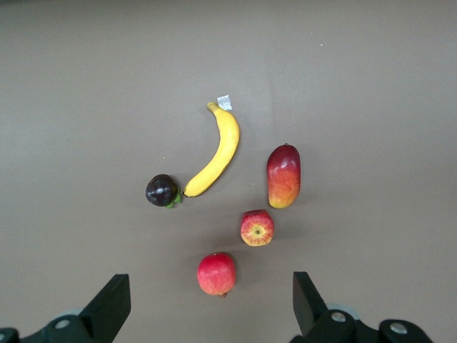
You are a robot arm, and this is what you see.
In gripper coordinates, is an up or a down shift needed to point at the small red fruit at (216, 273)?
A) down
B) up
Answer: A) down
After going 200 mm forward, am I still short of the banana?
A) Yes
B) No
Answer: A) Yes
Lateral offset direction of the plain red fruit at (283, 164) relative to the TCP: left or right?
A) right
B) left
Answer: A) right
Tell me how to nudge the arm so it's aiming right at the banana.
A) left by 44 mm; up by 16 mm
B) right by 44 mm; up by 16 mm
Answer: A) left by 44 mm; up by 16 mm
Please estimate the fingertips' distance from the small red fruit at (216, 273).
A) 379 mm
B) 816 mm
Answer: A) 379 mm
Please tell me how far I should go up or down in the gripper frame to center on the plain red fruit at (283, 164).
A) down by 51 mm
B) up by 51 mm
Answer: B) up by 51 mm
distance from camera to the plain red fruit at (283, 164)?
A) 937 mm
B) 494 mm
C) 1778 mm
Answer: B) 494 mm
